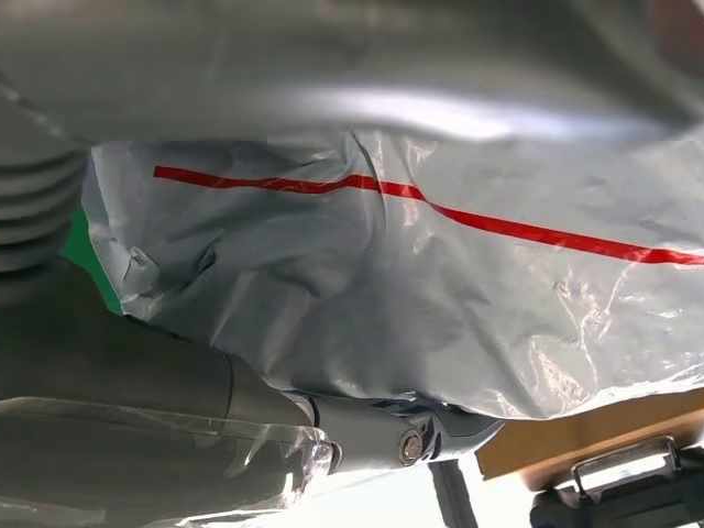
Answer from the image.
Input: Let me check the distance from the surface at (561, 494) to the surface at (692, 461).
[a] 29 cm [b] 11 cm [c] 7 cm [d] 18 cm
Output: [b]
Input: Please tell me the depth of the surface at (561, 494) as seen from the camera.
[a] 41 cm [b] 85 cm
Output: [a]
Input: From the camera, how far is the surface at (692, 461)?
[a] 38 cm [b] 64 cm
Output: [a]
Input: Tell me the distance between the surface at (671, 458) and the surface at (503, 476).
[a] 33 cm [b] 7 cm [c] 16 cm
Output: [c]
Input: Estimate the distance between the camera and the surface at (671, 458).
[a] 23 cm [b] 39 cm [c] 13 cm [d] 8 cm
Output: [b]
